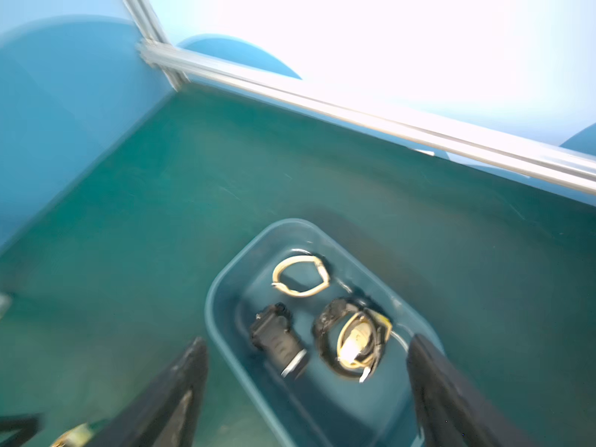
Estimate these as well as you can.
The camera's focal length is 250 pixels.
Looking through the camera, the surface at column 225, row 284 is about 32.4 cm away.
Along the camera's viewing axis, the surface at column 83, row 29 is 46.4 cm out.
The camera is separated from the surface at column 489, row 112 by 35.6 cm.
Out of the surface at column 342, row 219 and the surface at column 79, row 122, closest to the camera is the surface at column 342, row 219.
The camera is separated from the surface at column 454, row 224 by 38.2 cm.
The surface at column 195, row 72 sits 54.3 cm from the camera.
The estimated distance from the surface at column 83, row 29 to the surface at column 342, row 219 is 58.5 cm.
